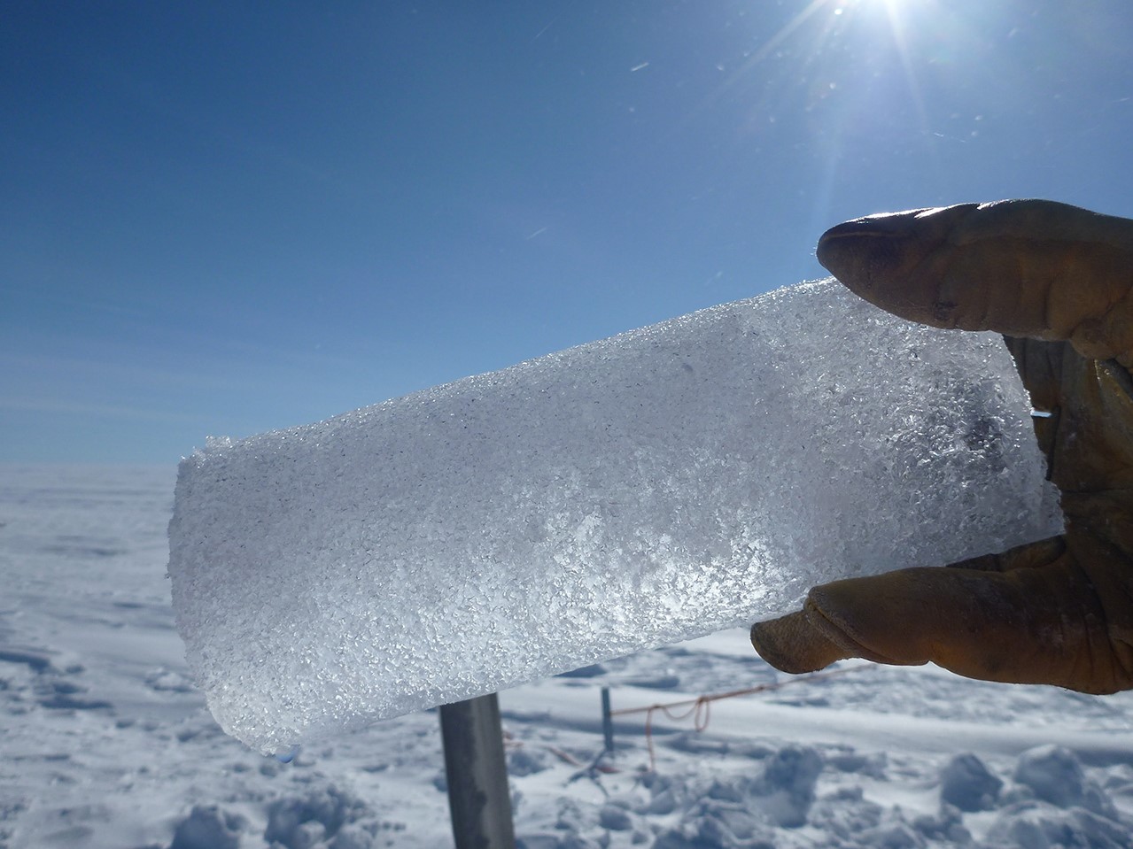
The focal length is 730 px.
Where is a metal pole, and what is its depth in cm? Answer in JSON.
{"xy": [608, 721], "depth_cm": 379.6}
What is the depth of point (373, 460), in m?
1.354
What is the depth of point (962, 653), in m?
1.207
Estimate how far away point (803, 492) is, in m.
1.271
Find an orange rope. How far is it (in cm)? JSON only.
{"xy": [705, 703], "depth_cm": 426.0}
